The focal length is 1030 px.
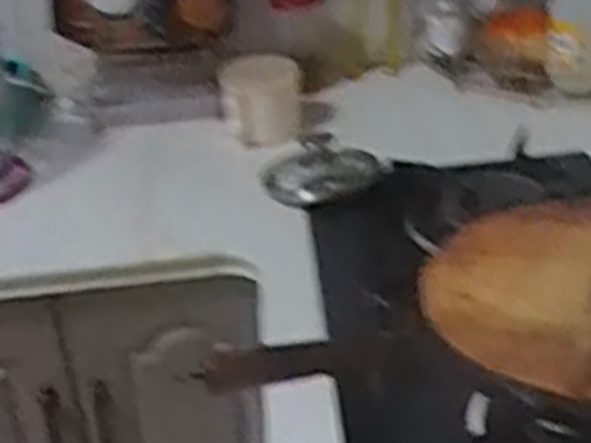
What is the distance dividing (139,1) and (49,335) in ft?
1.71

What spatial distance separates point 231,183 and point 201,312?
336mm

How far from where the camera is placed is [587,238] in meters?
0.91

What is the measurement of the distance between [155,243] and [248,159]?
0.663ft

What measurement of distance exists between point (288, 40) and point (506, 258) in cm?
84.6

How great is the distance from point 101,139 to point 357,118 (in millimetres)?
401

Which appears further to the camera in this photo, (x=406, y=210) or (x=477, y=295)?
(x=406, y=210)

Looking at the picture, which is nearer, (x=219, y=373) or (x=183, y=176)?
(x=219, y=373)

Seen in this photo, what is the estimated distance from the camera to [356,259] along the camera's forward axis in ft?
4.15

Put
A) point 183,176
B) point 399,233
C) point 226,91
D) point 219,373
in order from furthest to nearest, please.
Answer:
point 183,176
point 226,91
point 399,233
point 219,373

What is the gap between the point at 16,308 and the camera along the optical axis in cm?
130.6

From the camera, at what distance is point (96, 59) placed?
1580 millimetres

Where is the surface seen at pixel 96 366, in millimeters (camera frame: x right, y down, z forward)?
(-263, 190, 1378)

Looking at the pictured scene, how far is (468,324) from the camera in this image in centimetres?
81.6

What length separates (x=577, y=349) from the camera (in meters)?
0.78

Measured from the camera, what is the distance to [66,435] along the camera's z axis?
4.667 feet

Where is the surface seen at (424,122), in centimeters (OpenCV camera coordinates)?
(20.0, -15.2, 158.1)

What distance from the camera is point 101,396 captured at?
55.82 inches

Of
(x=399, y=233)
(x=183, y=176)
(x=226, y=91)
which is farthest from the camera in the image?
(x=183, y=176)

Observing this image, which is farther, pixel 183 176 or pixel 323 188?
pixel 183 176

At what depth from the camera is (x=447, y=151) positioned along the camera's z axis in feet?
5.02

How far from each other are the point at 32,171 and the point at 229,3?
403mm

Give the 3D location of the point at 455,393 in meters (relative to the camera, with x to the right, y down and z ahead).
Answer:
(0.149, 0.161, 0.964)
